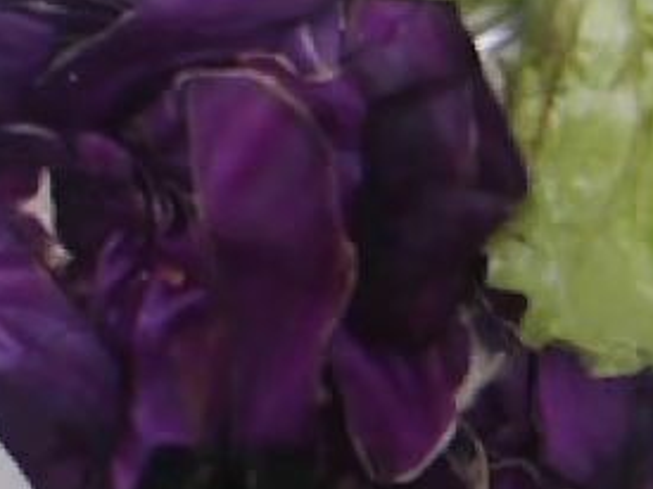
the spot at (34, 426) distance from lens (inches) = 6.4
the spot at (385, 233) / the spot at (24, 129) distance (inches) = 2.0
lens-to-spot at (203, 46) distance (inches) = 6.1
camera-to-spot at (319, 39) distance (inches) = 6.3
the spot at (497, 354) distance to camera (inches) = 6.8
the spot at (34, 426) to the spot at (203, 46) straight line (inches) = 2.3
